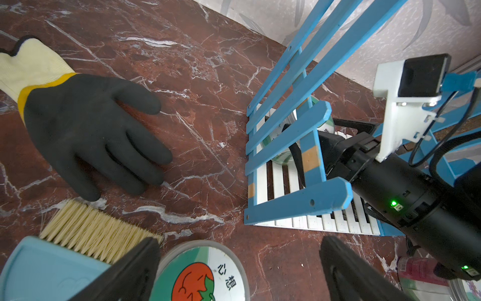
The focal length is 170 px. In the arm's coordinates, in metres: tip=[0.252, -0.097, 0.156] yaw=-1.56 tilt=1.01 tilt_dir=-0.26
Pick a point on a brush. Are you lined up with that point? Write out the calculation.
Brush: at (81, 228)
Spot straight below the gripper: (210, 245)
Error right in the picture ~ -0.119 m
Error up in the picture ~ 0.015 m
Picture right, in the arm's axes = (cos(yaw), sin(yaw)) = (cos(-1.56), sin(-1.56)) = (0.011, -1.000)
Picture up, in the arm's axes = (-sin(yaw), cos(yaw)) = (1.000, 0.011)
Move = error right * picture right + error up * picture up = -0.119 * (0.011, -1.000) + 0.015 * (1.000, 0.011) = (0.014, 0.119) m
Target = tip + move = (0.252, -0.097) + (0.014, 0.119) = (0.266, 0.022) m
Length of the move = sqrt(0.014**2 + 0.119**2) = 0.120 m
Lined up (within 0.02 m)? 0.120 >= 0.02, so no
